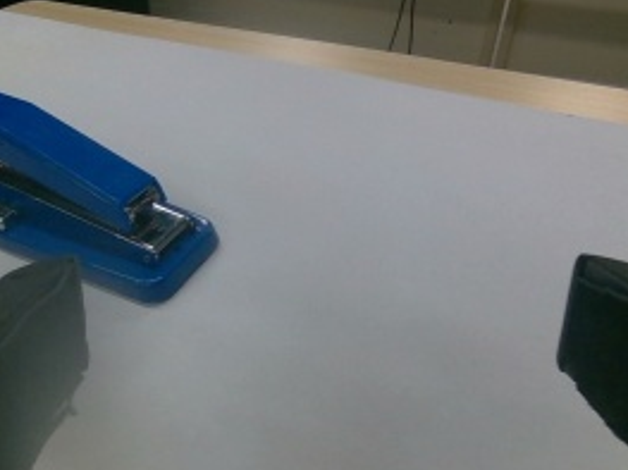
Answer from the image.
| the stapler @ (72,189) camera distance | 20.5 cm |
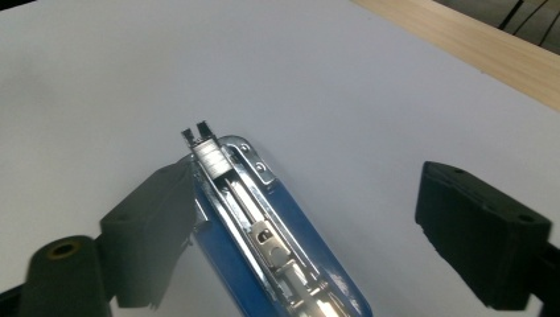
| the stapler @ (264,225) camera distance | 13.2 cm |
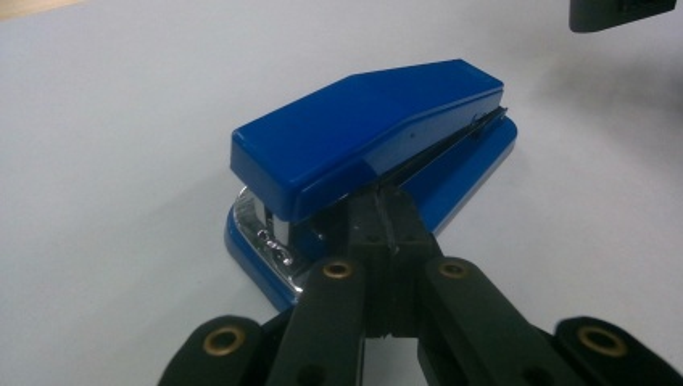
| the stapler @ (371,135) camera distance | 8.3 cm |
